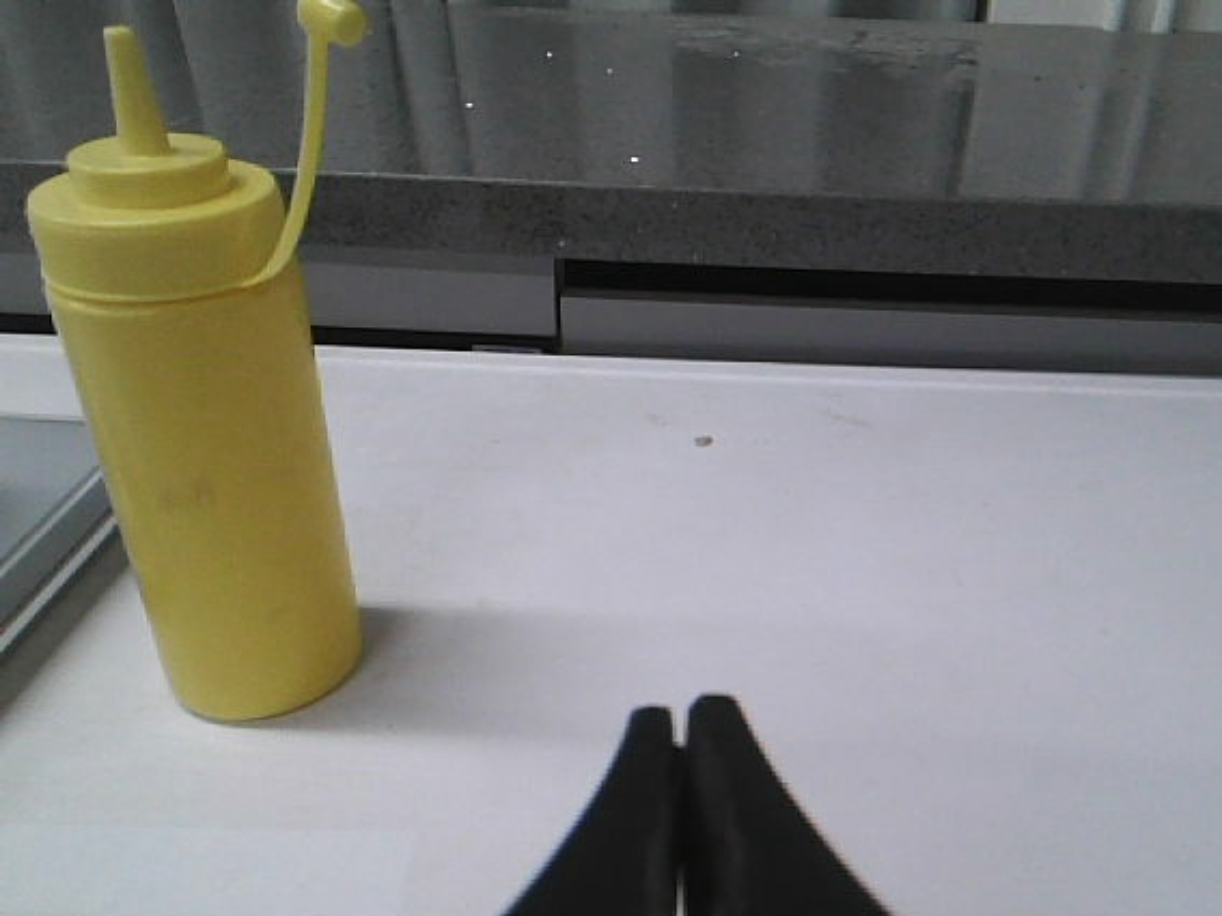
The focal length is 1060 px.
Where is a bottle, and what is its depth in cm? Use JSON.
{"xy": [205, 432], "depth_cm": 29.0}
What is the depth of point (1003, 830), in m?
0.31
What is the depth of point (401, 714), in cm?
34.7
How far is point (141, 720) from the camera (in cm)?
34.2
